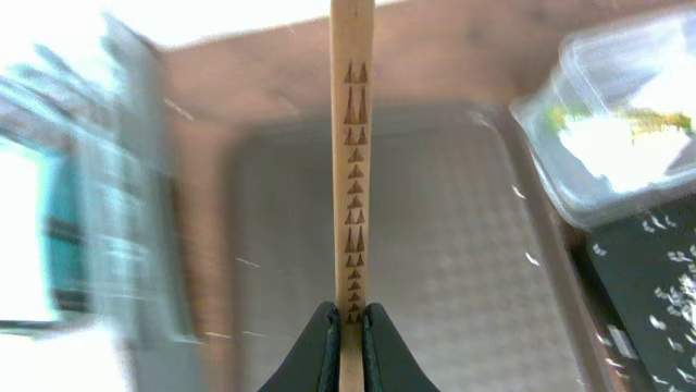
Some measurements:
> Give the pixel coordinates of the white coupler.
The camera can't see the white coupler from here.
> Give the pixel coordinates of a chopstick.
[353, 163]
